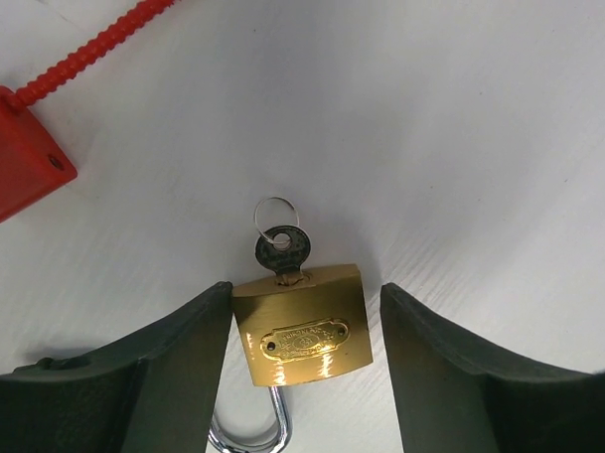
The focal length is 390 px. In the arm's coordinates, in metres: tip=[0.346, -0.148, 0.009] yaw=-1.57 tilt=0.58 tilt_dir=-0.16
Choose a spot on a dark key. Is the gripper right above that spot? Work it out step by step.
Dark key: at (282, 248)
Going straight down, the gripper lands at: (304, 292)
Error right in the image ≈ -0.008 m
Error up in the image ≈ 0.019 m
Image right, in the arm's axes = (cos(yaw), sin(yaw)) = (cos(-1.57), sin(-1.57)) = (0.001, -1.000)
Image up, in the arm's axes = (-sin(yaw), cos(yaw)) = (1.000, 0.001)
Move = error right × image right + error up × image up = -0.008 × (0.001, -1.000) + 0.019 × (1.000, 0.001) = (0.019, 0.008) m
Goal = tip + move = (0.346, -0.148) + (0.019, 0.008) = (0.365, -0.140) m
Length of the move = √(0.019² + 0.008²) = 0.021 m
Lined up (within 0.02 m)? 0.021 ≥ 0.02, so no
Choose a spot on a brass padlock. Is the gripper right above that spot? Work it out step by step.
Brass padlock: at (304, 338)
Going straight down, the gripper lands at: (304, 292)
Error right in the image ≈ -0.001 m
Error up in the image ≈ -0.012 m
Image right, in the arm's axes = (cos(yaw), sin(yaw)) = (cos(-1.57), sin(-1.57)) = (0.001, -1.000)
Image up, in the arm's axes = (-sin(yaw), cos(yaw)) = (1.000, 0.001)
Move = error right × image right + error up × image up = -0.001 × (0.001, -1.000) + (-0.012) × (1.000, 0.001) = (-0.012, 0.001) m
Goal = tip + move = (0.346, -0.148) + (-0.012, 0.001) = (0.334, -0.147) m
Length of the move = √((-0.012)² + 0.001²) = 0.012 m
Lined up (within 0.02 m)? 0.012 < 0.02, so yes
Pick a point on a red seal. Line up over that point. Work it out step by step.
Red seal: at (24, 164)
Going straight down, the gripper lands at: (304, 292)
Error right in the image ≈ -0.085 m
Error up in the image ≈ 0.051 m
Image right, in the arm's axes = (cos(yaw), sin(yaw)) = (cos(-1.57), sin(-1.57)) = (0.001, -1.000)
Image up, in the arm's axes = (-sin(yaw), cos(yaw)) = (1.000, 0.001)
Move = error right × image right + error up × image up = -0.085 × (0.001, -1.000) + 0.051 × (1.000, 0.001) = (0.051, 0.085) m
Goal = tip + move = (0.346, -0.148) + (0.051, 0.085) = (0.397, -0.063) m
Length of the move = √(0.051² + 0.085²) = 0.099 m
Lined up already (within 0.02 m)? 0.099 ≥ 0.02, so no
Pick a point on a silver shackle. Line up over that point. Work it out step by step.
Silver shackle: at (253, 438)
Going straight down, the gripper lands at: (304, 292)
Error right in the image ≈ -0.022 m
Error up in the image ≈ -0.073 m
Image right, in the arm's axes = (cos(yaw), sin(yaw)) = (cos(-1.57), sin(-1.57)) = (0.001, -1.000)
Image up, in the arm's axes = (-sin(yaw), cos(yaw)) = (1.000, 0.001)
Move = error right × image right + error up × image up = -0.022 × (0.001, -1.000) + (-0.073) × (1.000, 0.001) = (-0.073, 0.022) m
Goal = tip + move = (0.346, -0.148) + (-0.073, 0.022) = (0.273, -0.126) m
Length of the move = √((-0.073)² + 0.022²) = 0.076 m
Lined up already (within 0.02 m)? 0.076 ≥ 0.02, so no
